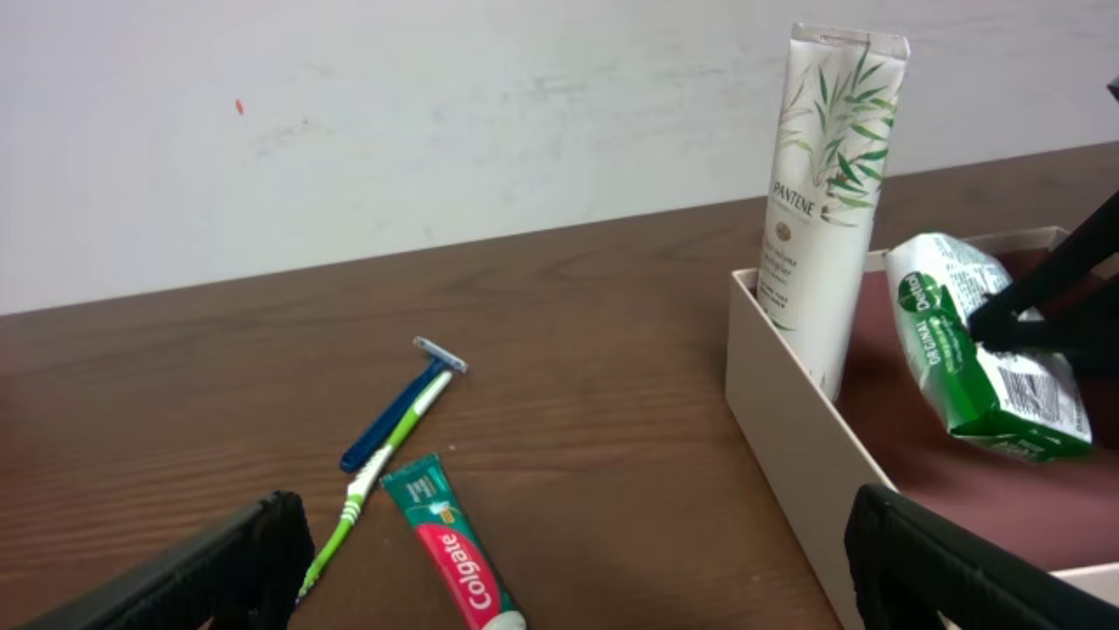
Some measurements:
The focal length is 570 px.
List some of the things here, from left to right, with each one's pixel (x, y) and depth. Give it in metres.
green white toothbrush: [361, 485], 0.319 m
Colgate toothpaste tube: [422, 490], 0.310 m
blue razor: [441, 359], 0.413 m
white cardboard box: [813, 464], 0.247 m
white Pantene tube: [841, 88], 0.224 m

